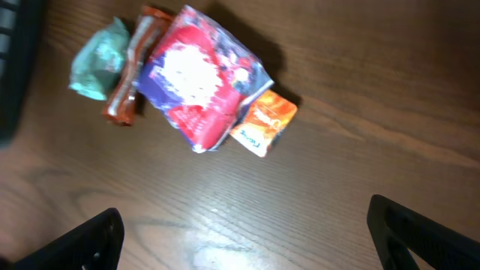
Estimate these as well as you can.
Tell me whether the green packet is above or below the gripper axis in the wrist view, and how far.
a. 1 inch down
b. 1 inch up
b
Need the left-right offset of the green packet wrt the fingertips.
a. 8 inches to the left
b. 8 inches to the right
a
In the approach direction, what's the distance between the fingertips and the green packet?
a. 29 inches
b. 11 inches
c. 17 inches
b
